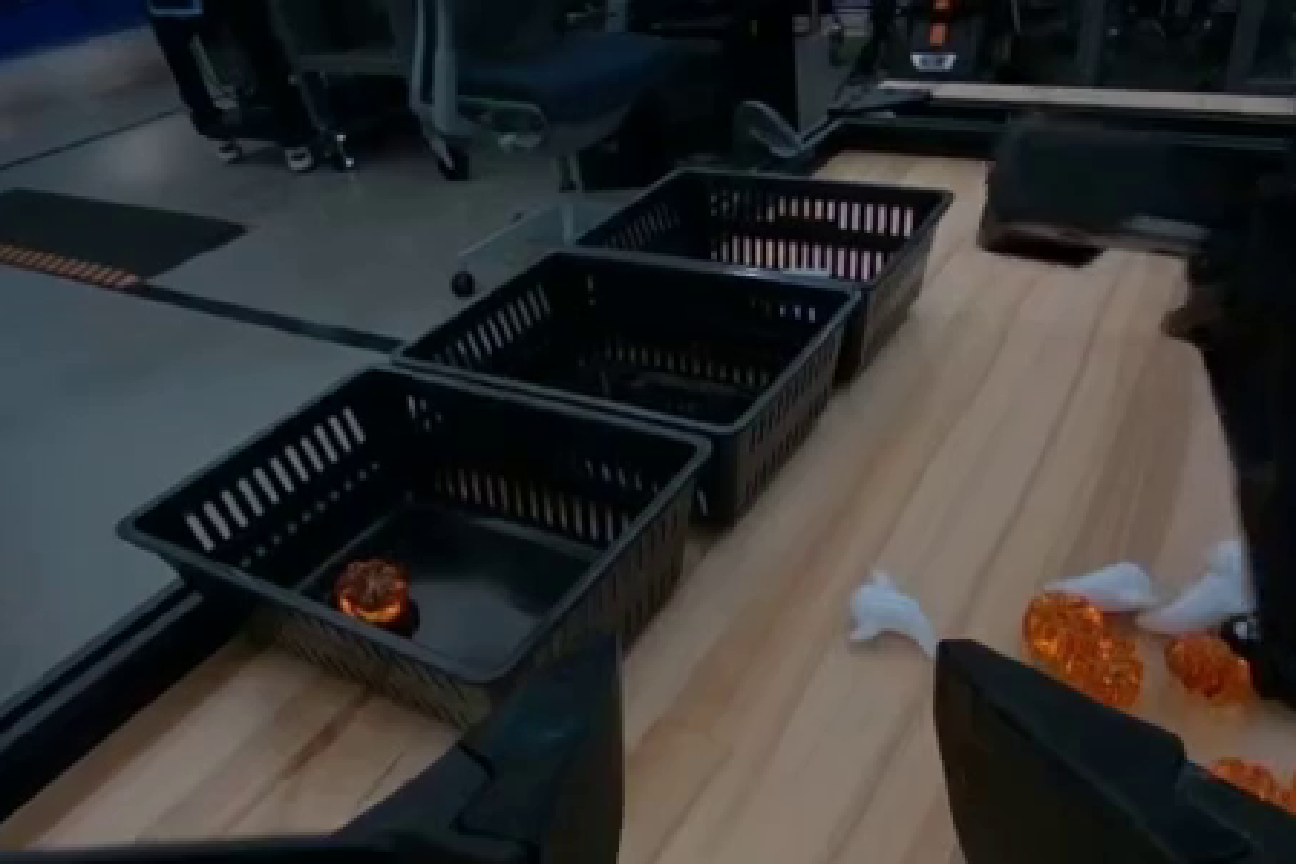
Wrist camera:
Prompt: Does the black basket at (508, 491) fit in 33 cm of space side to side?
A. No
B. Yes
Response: B. Yes

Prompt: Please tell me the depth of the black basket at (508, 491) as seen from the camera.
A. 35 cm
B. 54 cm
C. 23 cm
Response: A. 35 cm

